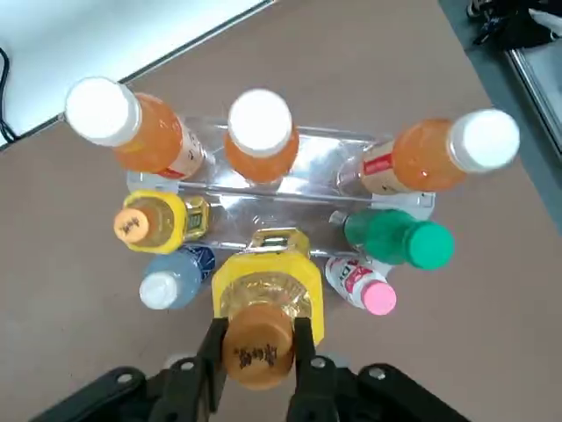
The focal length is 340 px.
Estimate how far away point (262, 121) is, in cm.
20.6
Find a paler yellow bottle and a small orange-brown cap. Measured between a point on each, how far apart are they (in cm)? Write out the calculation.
Paler yellow bottle: pixel (268, 285), depth: about 16.5 cm
Small orange-brown cap: pixel (258, 338), depth: about 12.8 cm
Offset across the image: about 1.3 cm
Depth offset = 16.5 - 12.8 = 3.7 cm
Straight-line distance = sqrt(offset across the image^2 + depth offset^2) = sqrt(1.3^2 + 3.7^2) = 3.9 cm
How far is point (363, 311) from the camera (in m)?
0.606
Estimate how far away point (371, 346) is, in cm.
60.7
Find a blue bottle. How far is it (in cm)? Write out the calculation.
Location: (174, 276)
Edge pixels: (152, 260), (197, 290)
Span in the image = sqrt((197 - 152)^2 + (290 - 260)^2) = 54 px
True span: about 6.4 cm
Distance from the camera = focal length * true span / span in the image = 340 * 6.4 / 54 = 40.3 cm
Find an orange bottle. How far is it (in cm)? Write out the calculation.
Location: (434, 154)
Edge pixels: (433, 118), (445, 189)
Span in the image = sqrt((445 - 433)^2 + (189 - 118)^2) = 72 px
True span: about 6.0 cm
Distance from the camera = focal length * true span / span in the image = 340 * 6.0 / 72 = 28.3 cm
